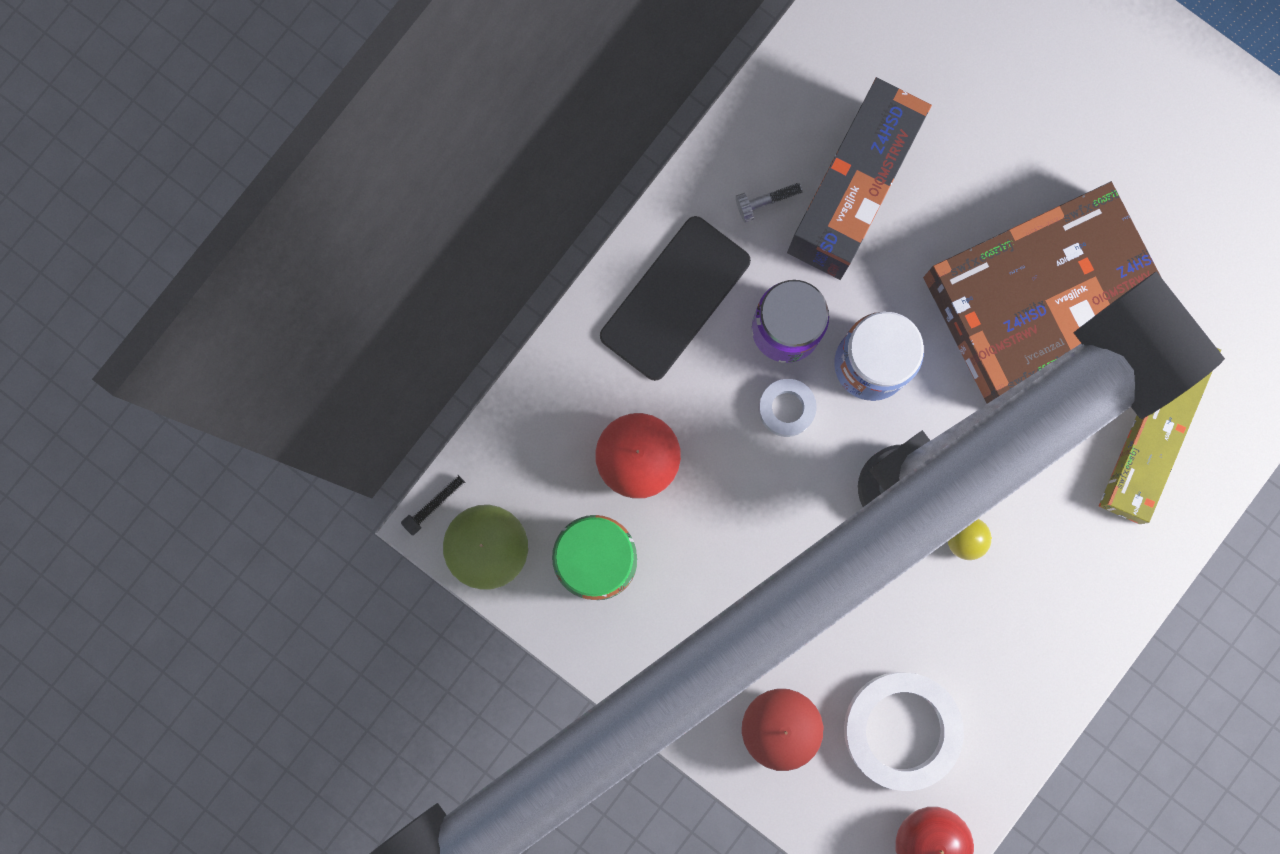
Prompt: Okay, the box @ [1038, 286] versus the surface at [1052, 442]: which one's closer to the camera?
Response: the surface at [1052, 442]

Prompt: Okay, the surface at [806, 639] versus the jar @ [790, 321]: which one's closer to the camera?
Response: the surface at [806, 639]

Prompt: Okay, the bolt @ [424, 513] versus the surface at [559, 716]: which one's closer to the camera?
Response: the bolt @ [424, 513]

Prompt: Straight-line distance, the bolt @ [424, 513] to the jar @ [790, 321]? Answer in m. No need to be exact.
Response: approx. 0.4 m

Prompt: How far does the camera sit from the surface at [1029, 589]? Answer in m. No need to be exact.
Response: approx. 1.7 m

